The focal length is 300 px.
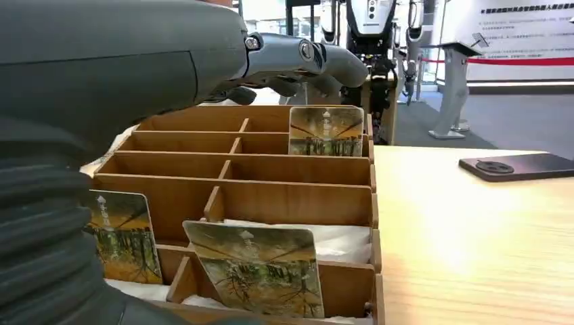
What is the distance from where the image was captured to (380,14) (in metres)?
1.761

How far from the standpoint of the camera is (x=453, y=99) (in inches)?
116.21

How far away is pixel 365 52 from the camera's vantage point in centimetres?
193.8

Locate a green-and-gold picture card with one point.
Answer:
(325,131)

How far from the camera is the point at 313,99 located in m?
2.613
